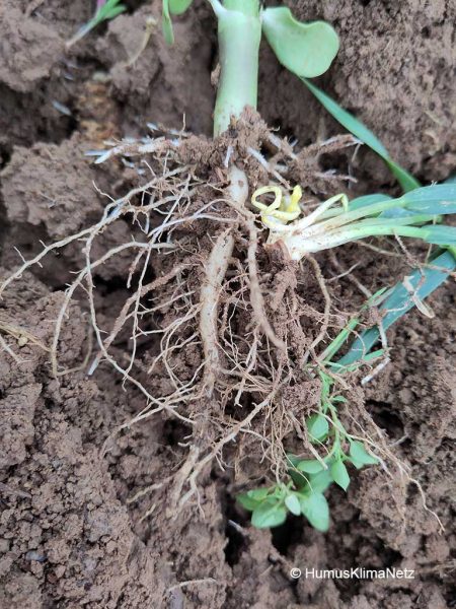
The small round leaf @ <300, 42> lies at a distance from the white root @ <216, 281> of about 66 millimetres.
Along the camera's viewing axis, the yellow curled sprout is 191 millimetres out.
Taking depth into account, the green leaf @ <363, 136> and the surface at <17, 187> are 94 millimetres apart.
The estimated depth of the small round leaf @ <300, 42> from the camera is 198 millimetres.
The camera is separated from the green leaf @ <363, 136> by 206 millimetres.
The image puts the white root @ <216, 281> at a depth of 195 millimetres.
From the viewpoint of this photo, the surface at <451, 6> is 198 millimetres away.
